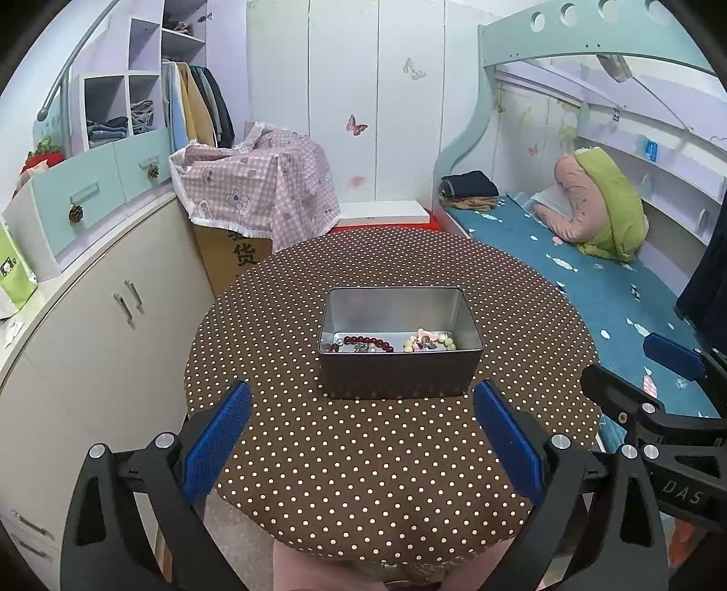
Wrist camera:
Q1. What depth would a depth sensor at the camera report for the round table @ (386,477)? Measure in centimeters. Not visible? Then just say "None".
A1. Roughly 20.7 cm from the viewpoint.

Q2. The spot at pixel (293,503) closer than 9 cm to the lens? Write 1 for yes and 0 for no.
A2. 0

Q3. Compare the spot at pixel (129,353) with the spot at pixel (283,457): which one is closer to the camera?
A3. The spot at pixel (283,457) is nearer the lens.

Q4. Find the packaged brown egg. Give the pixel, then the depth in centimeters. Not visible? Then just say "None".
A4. None

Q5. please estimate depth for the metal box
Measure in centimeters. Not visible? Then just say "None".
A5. Around 24.8 cm.

